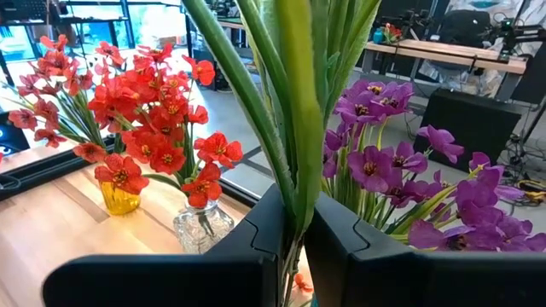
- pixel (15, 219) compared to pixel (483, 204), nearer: Pixel (483, 204)
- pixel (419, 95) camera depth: 2.59m
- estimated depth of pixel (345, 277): 0.06m
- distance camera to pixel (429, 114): 2.26m
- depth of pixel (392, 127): 2.91m
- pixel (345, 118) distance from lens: 0.19m
